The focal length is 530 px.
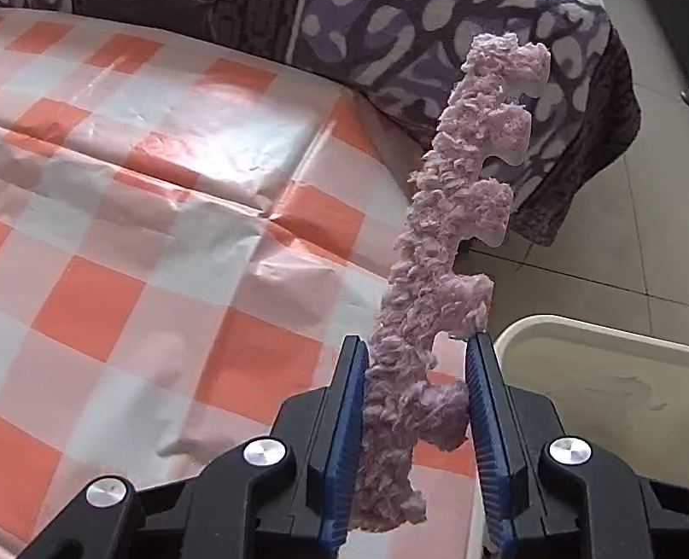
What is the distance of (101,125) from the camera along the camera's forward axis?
347mm

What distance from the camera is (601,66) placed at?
42.1 centimetres

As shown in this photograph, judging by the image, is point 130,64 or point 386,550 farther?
point 130,64

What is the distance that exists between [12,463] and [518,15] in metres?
0.48

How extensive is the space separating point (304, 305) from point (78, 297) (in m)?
0.14

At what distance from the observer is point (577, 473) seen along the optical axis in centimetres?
6.8

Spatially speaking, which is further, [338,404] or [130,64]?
[130,64]

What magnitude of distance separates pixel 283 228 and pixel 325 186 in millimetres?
50

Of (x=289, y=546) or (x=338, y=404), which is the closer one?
(x=289, y=546)

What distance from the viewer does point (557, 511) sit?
0.219 feet

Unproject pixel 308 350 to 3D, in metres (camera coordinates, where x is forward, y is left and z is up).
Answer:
(0.286, 0.020, -0.039)

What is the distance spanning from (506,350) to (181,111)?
11.19 inches

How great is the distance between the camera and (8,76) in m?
0.37

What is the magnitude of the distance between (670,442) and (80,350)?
0.44 meters

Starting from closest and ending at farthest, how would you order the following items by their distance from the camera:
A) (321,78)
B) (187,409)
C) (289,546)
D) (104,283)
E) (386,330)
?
(289,546), (386,330), (187,409), (104,283), (321,78)

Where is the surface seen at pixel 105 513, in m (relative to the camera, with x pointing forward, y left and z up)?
(0.064, 0.035, -0.034)

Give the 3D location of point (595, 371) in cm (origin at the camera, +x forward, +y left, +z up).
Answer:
(33.7, -17.4, -6.8)

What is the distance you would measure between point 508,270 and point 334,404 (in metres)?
0.60

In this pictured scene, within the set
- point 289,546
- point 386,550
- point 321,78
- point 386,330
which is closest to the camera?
point 289,546

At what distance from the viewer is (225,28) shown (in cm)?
43.9

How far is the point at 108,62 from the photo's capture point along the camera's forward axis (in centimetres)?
39.6

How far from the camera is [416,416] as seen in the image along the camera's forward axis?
0.11m

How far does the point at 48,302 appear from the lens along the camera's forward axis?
0.28 metres
